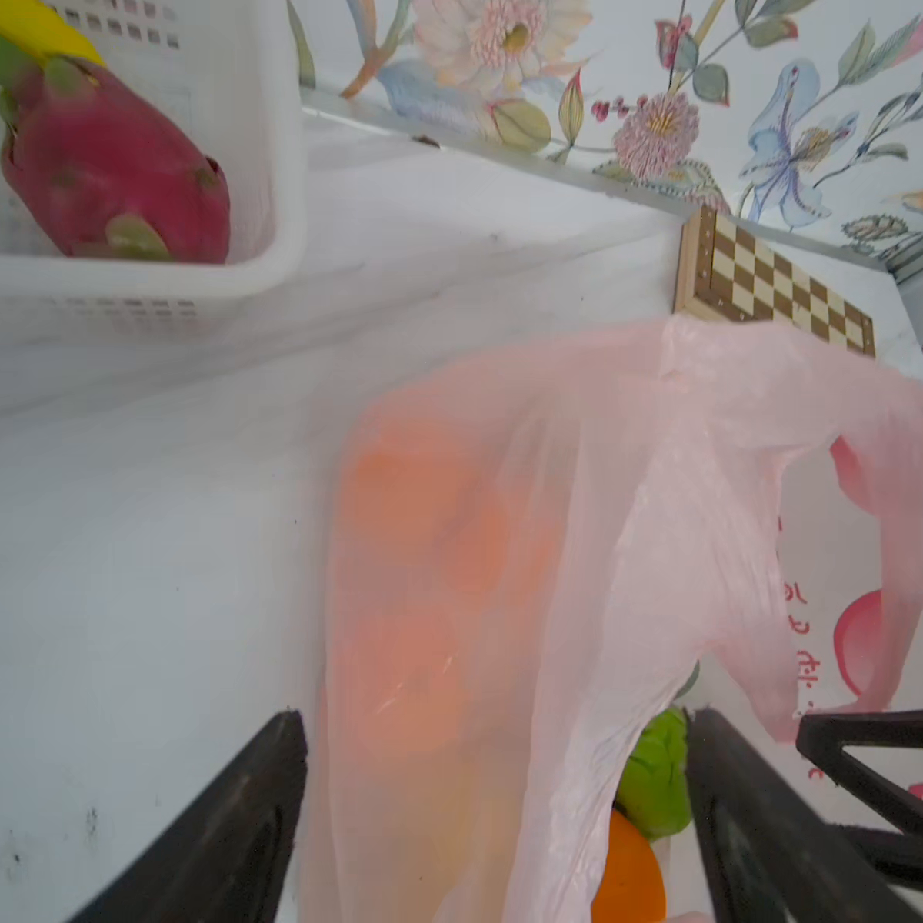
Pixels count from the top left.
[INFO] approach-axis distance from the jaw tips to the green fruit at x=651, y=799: 93 mm
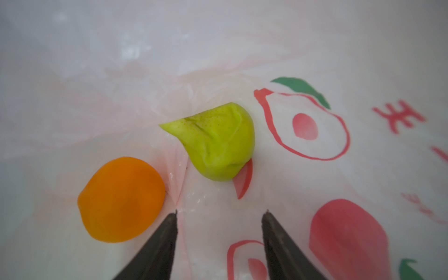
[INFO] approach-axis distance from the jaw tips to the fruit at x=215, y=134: 67 mm
